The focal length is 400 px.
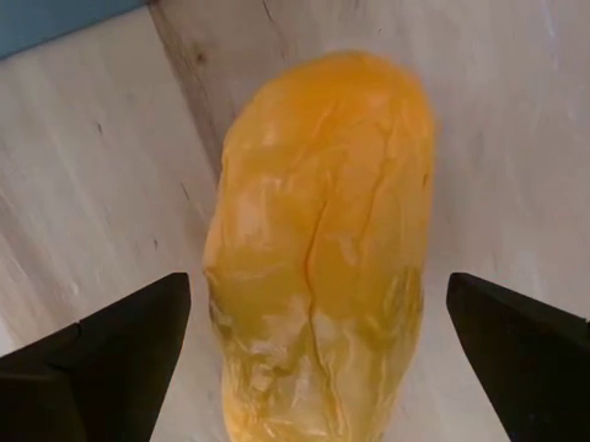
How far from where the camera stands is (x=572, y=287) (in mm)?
134

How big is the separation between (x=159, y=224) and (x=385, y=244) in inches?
3.13

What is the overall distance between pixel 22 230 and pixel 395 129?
4.98 inches

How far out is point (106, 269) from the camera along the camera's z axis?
0.445 ft

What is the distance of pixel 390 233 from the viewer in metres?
0.087

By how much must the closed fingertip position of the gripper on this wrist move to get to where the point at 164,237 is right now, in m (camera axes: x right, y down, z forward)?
(-0.052, -0.015, 0.024)

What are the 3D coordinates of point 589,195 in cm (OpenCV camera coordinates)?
(9.4, -0.8, 12.9)

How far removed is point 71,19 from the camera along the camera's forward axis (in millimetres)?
120

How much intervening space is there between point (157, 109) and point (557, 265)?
140mm

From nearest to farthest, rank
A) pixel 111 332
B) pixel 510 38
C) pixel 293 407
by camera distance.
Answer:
1. pixel 111 332
2. pixel 293 407
3. pixel 510 38

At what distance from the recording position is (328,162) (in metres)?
0.084

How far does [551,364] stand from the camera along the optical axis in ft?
0.236

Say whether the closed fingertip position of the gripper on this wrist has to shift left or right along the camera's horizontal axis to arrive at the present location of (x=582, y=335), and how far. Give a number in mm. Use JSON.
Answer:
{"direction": "right", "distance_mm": 43}

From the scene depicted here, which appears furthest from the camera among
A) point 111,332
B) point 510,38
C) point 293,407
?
point 510,38

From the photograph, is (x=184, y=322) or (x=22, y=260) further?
(x=22, y=260)

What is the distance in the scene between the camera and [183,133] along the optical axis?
4.98 inches

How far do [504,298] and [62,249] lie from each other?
135 millimetres

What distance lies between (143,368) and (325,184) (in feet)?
0.173

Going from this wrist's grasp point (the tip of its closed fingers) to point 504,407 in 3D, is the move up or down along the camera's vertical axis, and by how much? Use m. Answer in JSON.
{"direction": "down", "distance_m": 0.020}

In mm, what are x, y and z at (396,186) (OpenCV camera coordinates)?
(22, -8, 86)

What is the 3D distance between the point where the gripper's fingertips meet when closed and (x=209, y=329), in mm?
52

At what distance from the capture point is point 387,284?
8.8cm

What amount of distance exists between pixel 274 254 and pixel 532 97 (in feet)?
0.319

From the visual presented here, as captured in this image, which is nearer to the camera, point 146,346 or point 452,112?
point 146,346

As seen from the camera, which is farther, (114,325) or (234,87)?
(234,87)

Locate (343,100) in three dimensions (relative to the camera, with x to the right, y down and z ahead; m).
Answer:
(0.010, -0.026, 0.085)

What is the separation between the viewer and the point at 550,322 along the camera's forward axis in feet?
0.249
